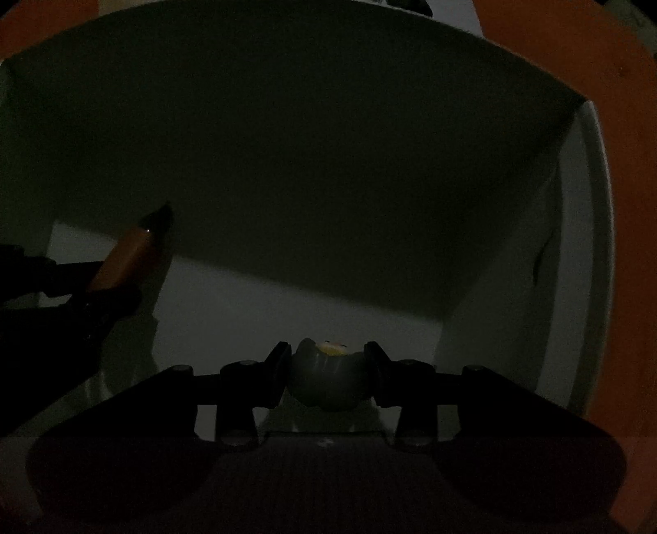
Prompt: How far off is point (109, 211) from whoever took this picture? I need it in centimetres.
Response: ~18.6 centimetres

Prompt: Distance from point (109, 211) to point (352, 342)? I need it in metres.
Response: ~0.203 metres

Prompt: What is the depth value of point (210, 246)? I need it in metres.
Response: ~0.188 metres

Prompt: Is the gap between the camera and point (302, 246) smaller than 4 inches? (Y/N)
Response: N

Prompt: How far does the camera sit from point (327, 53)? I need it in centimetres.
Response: ~10.0 centimetres

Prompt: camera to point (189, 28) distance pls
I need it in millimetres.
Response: ~87 millimetres

